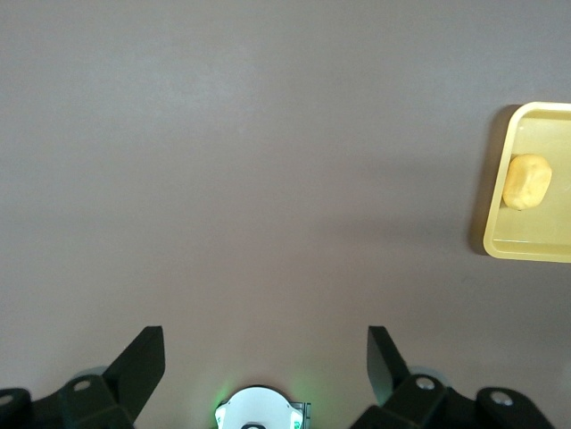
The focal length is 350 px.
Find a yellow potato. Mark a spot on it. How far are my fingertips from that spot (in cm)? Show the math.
Where the fingertips would meet: at (266, 349), depth ≈ 16.4 cm
Yellow potato: at (528, 179), depth ≈ 55.2 cm
Forward = object depth - fingertip depth = 55.2 - 16.4 = 38.8 cm
Right of the fingertips ≈ 39.8 cm
Down from the fingertips ≈ -12.5 cm
Distance = sqrt(forward^2 + right^2 + down^2) = sqrt(38.8^2 + 39.8^2 + (-12.5)^2) = 57.0 cm
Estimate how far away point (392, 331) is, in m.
0.674
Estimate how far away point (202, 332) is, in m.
0.699
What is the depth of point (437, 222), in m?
0.614
